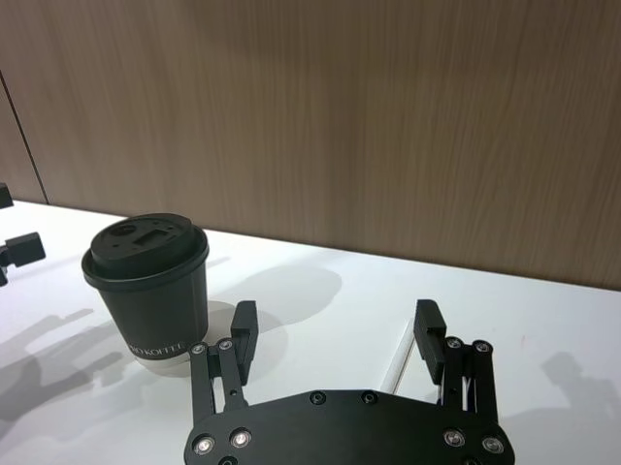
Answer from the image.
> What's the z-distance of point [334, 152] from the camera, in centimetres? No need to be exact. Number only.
41
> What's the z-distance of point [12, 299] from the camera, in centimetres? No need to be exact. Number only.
39
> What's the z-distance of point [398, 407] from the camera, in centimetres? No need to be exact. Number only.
11
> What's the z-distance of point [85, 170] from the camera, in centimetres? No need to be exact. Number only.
55
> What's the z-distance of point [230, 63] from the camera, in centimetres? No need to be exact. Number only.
40
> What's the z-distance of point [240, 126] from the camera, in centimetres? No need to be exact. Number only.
43
